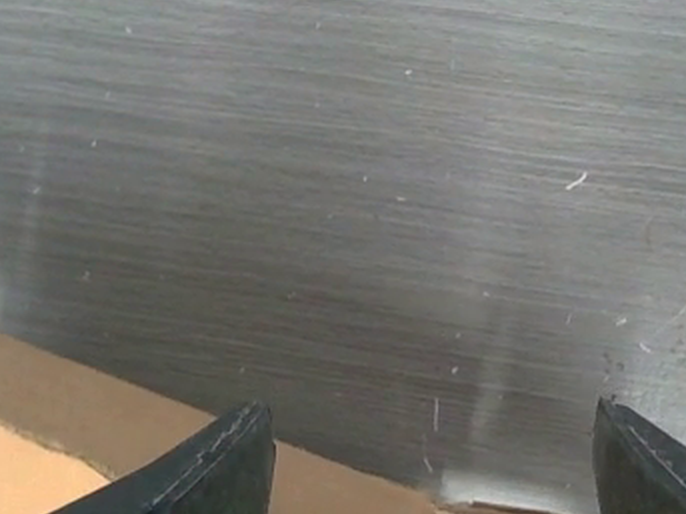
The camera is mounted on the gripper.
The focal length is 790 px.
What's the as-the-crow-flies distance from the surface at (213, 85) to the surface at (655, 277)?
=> The estimated distance from the surface at (655, 277) to the surface at (213, 85) is 24.9 centimeters.
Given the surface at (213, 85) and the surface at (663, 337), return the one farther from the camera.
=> When the surface at (213, 85) and the surface at (663, 337) are compared by camera distance, the farther is the surface at (213, 85).
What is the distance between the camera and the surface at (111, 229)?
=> The surface at (111, 229) lies at roughly 44.4 centimeters from the camera.
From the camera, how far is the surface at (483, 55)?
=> Seen from the camera, the surface at (483, 55) lies at a depth of 39.6 centimeters.
